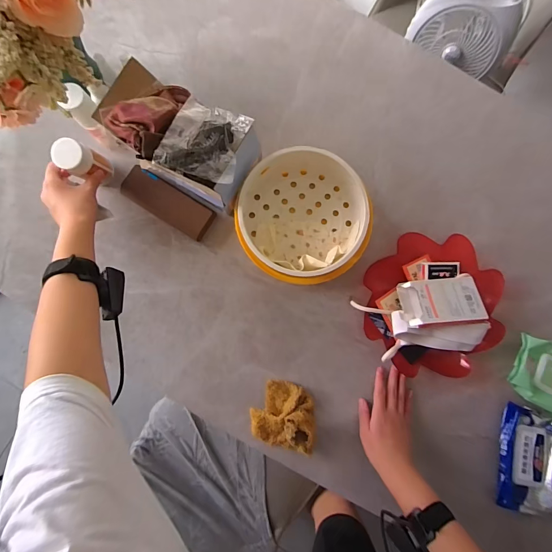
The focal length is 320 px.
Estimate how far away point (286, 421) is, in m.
0.515
